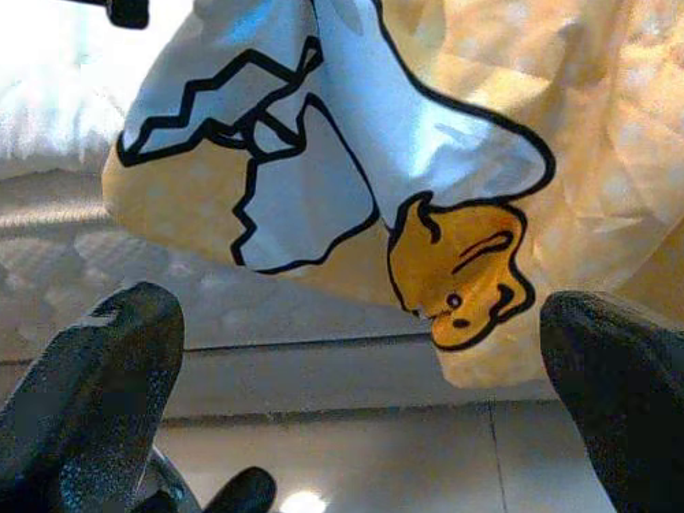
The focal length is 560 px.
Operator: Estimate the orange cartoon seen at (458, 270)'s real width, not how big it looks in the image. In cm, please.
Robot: 8.2 cm
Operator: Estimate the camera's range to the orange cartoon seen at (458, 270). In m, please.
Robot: 0.358 m
